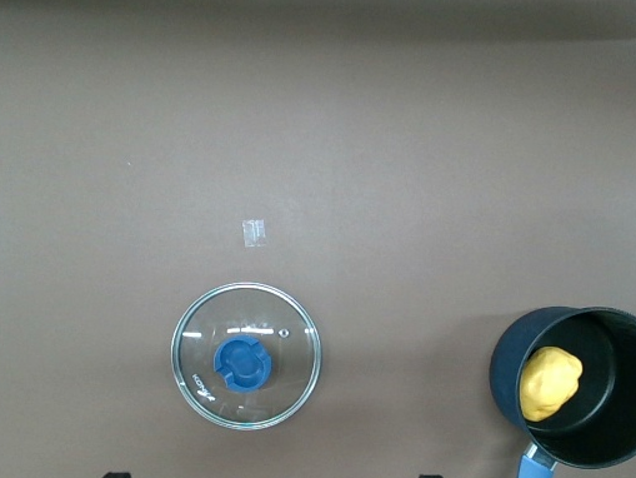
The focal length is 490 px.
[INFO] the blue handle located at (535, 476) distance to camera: 50.1 centimetres
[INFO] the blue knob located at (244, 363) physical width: 5.3 centimetres
